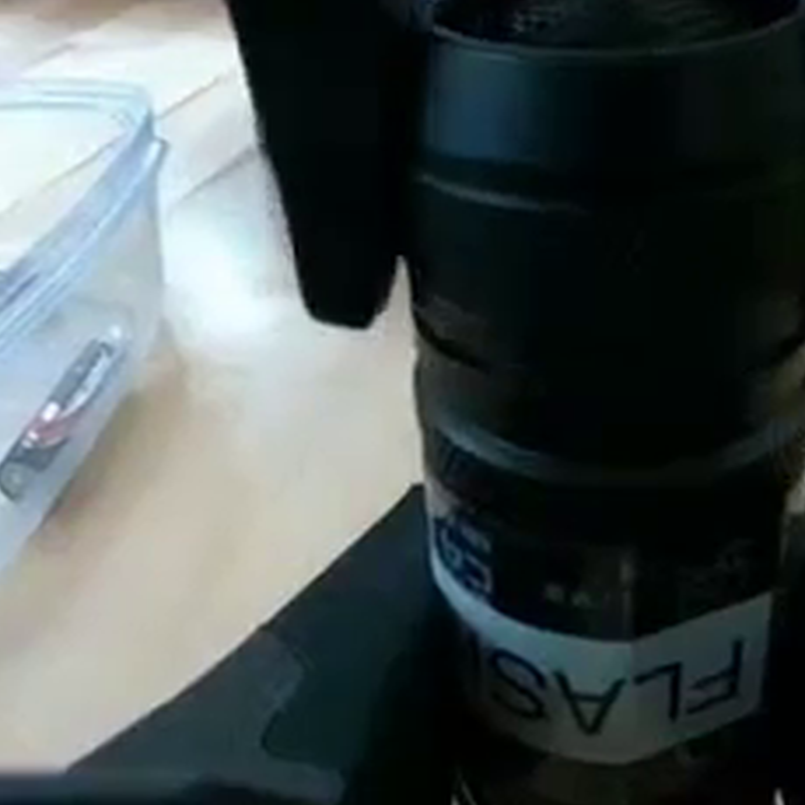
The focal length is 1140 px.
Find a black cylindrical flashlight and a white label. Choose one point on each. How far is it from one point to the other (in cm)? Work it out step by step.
Black cylindrical flashlight: at (610, 250), depth ≈ 6.3 cm
White label: at (596, 698), depth ≈ 7.6 cm
Offset across the image ≈ 2.9 cm
Depth offset = 7.6 - 6.3 = 1.3 cm
Distance = √(offset across the image² + depth offset²) = √(2.9² + 1.3²) = 3.2 cm
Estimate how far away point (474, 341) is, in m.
0.069
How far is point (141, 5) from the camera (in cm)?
49.4
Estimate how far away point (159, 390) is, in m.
0.232
